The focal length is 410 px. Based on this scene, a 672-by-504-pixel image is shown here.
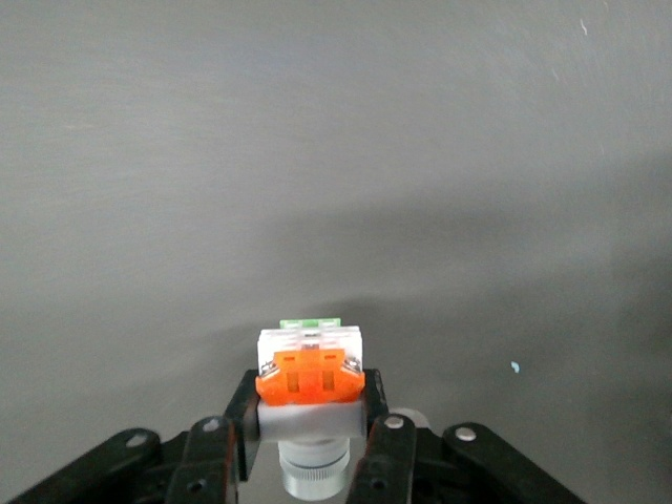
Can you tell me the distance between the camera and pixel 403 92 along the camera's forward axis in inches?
7.76

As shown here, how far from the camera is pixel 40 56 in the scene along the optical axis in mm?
182

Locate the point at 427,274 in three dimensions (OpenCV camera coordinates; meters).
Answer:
(0.047, 0.010, 0.216)

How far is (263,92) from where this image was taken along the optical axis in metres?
0.192

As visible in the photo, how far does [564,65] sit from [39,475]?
0.351 m

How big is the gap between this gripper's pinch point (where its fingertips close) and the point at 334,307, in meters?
0.063

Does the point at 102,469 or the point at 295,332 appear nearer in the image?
the point at 102,469

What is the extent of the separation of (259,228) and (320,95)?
2.80 inches

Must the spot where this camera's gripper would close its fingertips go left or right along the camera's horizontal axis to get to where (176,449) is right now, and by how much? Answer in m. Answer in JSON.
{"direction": "left", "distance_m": 0.035}

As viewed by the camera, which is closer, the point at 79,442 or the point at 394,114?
the point at 394,114

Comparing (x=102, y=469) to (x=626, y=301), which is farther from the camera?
(x=626, y=301)

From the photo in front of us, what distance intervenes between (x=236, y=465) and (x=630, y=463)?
10.16 inches

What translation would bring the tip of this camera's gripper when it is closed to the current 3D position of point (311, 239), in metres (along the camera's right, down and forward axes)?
(-0.004, -0.071, 0.043)

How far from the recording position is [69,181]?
0.633ft

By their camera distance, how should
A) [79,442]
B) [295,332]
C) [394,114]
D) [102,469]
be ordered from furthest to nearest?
[79,442]
[394,114]
[295,332]
[102,469]

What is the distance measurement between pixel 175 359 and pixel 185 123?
121 mm

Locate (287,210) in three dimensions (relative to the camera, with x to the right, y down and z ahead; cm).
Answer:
(-2.6, -2.3, 20.4)

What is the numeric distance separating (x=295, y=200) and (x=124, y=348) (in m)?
0.119

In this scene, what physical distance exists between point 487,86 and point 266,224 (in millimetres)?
129

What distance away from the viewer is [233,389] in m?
0.220

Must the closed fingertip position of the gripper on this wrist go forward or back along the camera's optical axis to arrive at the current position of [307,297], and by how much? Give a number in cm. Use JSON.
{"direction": "forward", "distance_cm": 4.9}

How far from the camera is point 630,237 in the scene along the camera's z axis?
0.221 meters

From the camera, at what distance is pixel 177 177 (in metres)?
0.197

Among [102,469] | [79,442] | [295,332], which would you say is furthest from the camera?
[79,442]

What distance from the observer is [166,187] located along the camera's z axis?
197 millimetres

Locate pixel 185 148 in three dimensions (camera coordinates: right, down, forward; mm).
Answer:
(-74, -52, 194)

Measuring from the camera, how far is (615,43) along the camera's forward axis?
20.0 cm
